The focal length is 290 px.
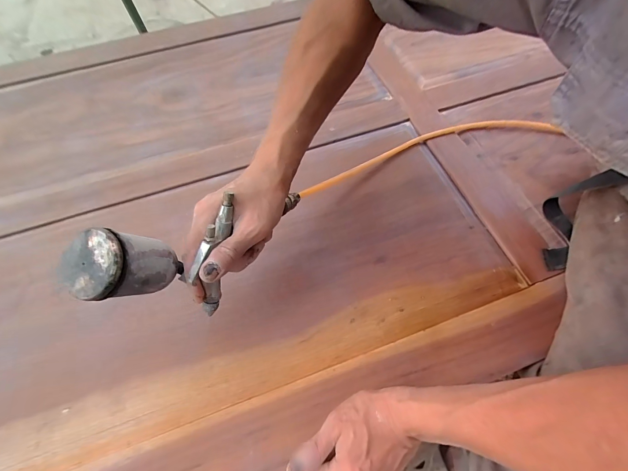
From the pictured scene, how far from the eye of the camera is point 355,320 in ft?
1.240

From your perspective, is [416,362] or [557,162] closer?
[416,362]

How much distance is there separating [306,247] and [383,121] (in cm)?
29.6

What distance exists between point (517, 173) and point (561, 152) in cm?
9.3

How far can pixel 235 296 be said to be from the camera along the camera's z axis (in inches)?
15.80

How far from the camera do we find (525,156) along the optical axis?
1.625ft

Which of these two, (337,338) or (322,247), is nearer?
(337,338)

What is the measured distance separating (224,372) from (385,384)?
193 mm

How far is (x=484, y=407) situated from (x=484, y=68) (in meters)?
0.647

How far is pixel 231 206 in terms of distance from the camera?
274 mm

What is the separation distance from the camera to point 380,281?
39.9cm

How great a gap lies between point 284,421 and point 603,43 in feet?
1.378

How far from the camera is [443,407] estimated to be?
0.810 feet

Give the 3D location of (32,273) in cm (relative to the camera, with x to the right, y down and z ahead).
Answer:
(-41.0, 5.5, 42.9)

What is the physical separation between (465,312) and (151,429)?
40.2cm

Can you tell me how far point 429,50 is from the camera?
2.053 feet

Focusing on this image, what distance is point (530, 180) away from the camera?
475 millimetres

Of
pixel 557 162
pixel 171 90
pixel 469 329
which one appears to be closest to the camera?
pixel 469 329

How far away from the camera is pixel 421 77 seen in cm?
59.6

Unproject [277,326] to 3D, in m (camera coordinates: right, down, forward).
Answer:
(-0.046, 0.117, 0.379)

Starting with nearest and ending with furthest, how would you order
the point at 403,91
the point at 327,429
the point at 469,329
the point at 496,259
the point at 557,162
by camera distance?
1. the point at 327,429
2. the point at 469,329
3. the point at 496,259
4. the point at 557,162
5. the point at 403,91

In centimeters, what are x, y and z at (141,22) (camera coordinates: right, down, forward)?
(-115.2, -141.9, 196.5)
